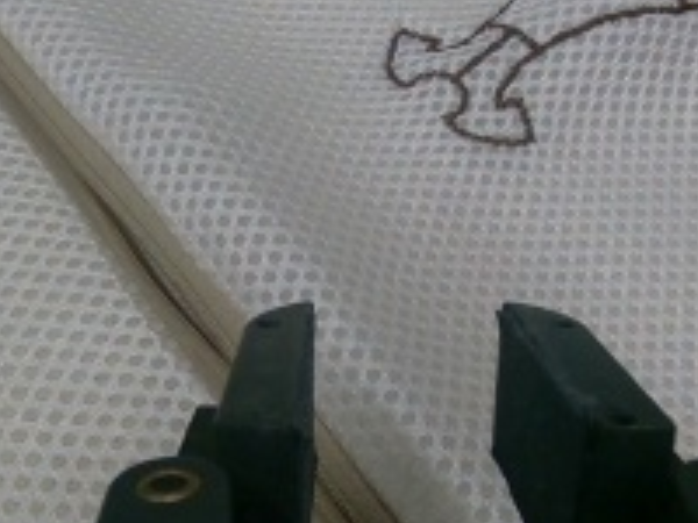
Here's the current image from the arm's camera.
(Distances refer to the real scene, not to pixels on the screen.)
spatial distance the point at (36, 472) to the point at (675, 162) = 5.7 inches
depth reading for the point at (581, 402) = 3.0 inches
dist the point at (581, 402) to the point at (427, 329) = 2.9 inches
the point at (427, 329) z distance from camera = 5.9 inches
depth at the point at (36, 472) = 4.4 inches
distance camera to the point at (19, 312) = 5.7 inches
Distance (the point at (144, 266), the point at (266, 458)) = 3.5 inches
